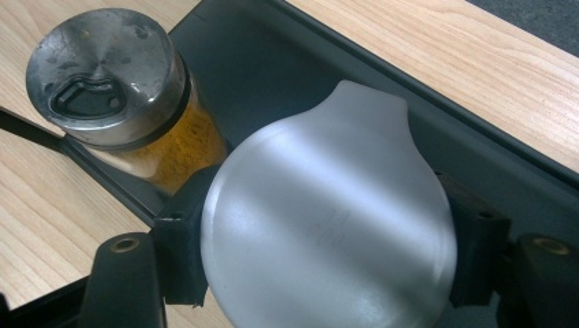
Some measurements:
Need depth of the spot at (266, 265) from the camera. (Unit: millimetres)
Maybe 71 millimetres.

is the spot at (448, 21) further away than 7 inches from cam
yes

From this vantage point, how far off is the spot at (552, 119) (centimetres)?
About 22.4 centimetres from the camera.

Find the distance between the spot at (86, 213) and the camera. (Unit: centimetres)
It's about 21.0 centimetres away.

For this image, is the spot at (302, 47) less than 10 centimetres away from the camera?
no

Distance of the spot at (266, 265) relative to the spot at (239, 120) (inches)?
Approximately 6.5 inches.

